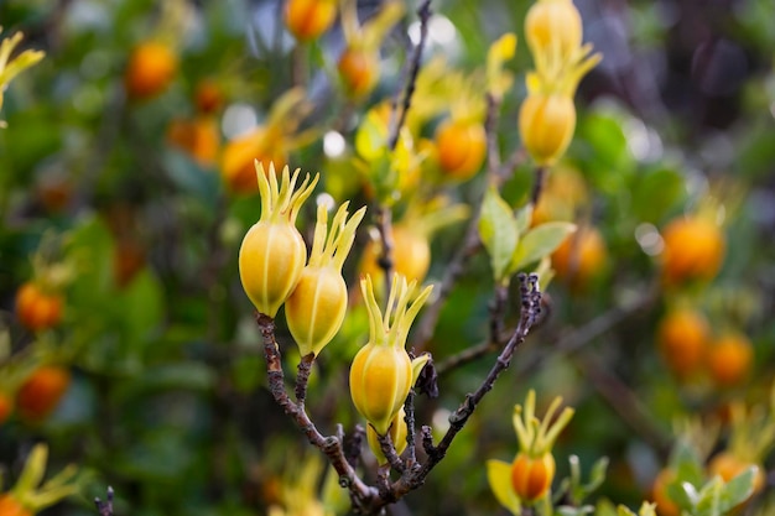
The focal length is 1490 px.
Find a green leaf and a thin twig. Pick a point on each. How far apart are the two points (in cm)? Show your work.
Green leaf: at (498, 233), depth ≈ 44.4 cm
Thin twig: at (479, 394), depth ≈ 35.7 cm
Gap in the image plane ≈ 4.2 cm
Depth gap = 44.4 - 35.7 = 8.7 cm
Distance = sqrt(gap in the image plane^2 + depth gap^2) = sqrt(4.2^2 + 8.7^2) = 9.7 cm
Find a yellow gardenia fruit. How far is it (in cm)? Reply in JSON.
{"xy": [386, 354], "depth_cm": 36.3}
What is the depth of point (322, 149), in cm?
52.9
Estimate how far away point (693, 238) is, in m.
0.63
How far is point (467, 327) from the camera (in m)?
0.59
